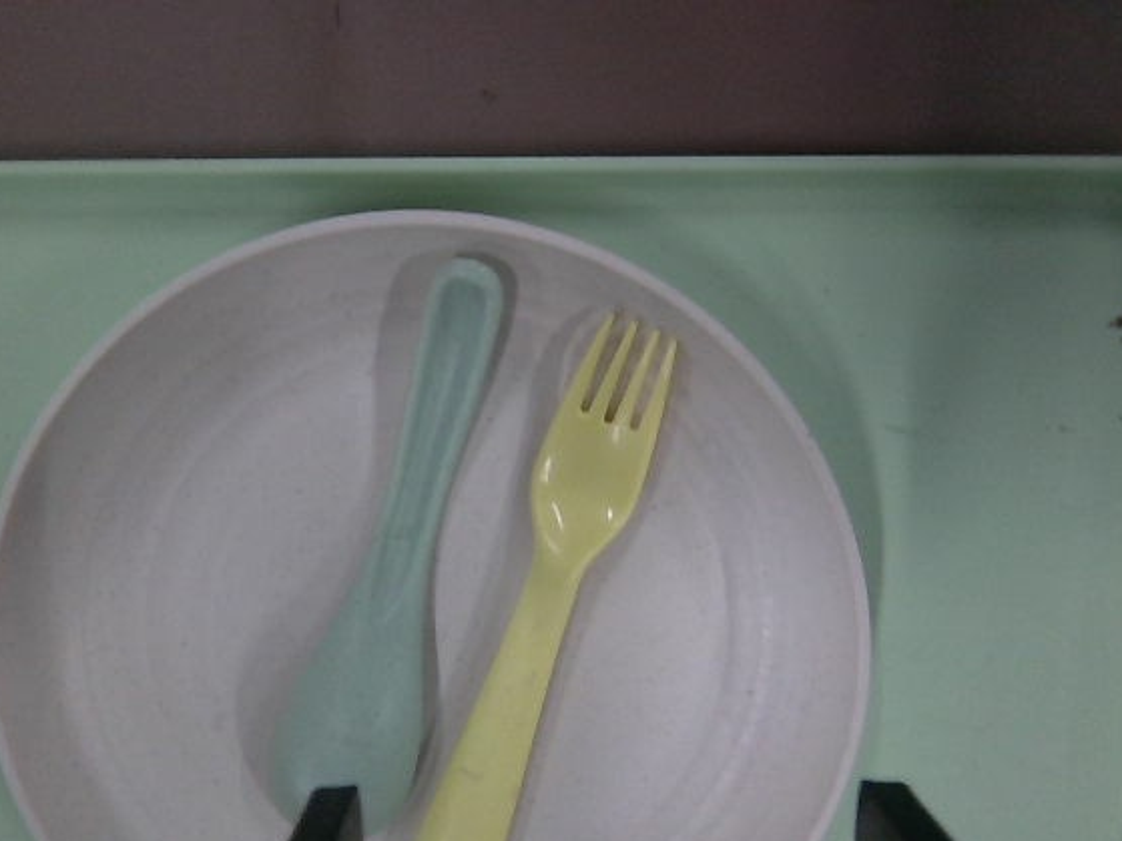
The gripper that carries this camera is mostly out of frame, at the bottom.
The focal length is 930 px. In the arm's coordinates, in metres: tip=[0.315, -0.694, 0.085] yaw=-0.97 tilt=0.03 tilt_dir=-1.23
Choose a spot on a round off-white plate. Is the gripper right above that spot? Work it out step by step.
Round off-white plate: pixel (185, 520)
Going straight down, the gripper lands at: (578, 681)
Gap right in the picture ≈ -0.093 m
Gap up in the picture ≈ 0.044 m
Picture right, in the arm's axes = (cos(yaw), sin(yaw)) = (cos(-0.97), sin(-0.97)) = (0.565, -0.825)
Picture up, in the arm's axes = (-sin(yaw), cos(yaw)) = (0.825, 0.565)
Move = gap right × picture right + gap up × picture up = -0.093 × (0.565, -0.825) + 0.044 × (0.825, 0.565) = (-0.016, 0.102) m
New position = tip + move = (0.315, -0.694) + (-0.016, 0.102) = (0.299, -0.592) m
Distance to move = √((-0.016)² + 0.102²) = 0.103 m
Lined up (within 0.02 m)? 0.103 ≥ 0.02, so no
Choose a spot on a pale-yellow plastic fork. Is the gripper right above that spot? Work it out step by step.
Pale-yellow plastic fork: pixel (601, 440)
Going straight down, the gripper lands at: (578, 681)
Gap right in the picture ≈ 0.006 m
Gap up in the picture ≈ 0.062 m
Picture right, in the arm's axes = (cos(yaw), sin(yaw)) = (cos(-0.97), sin(-0.97)) = (0.565, -0.825)
Picture up, in the arm's axes = (-sin(yaw), cos(yaw)) = (0.825, 0.565)
Move = gap right × picture right + gap up × picture up = 0.006 × (0.565, -0.825) + 0.062 × (0.825, 0.565) = (0.055, 0.030) m
New position = tip + move = (0.315, -0.694) + (0.055, 0.030) = (0.370, -0.664) m
Distance to move = √(0.055² + 0.030²) = 0.063 m
Lined up (within 0.02 m)? 0.063 ≥ 0.02, so no
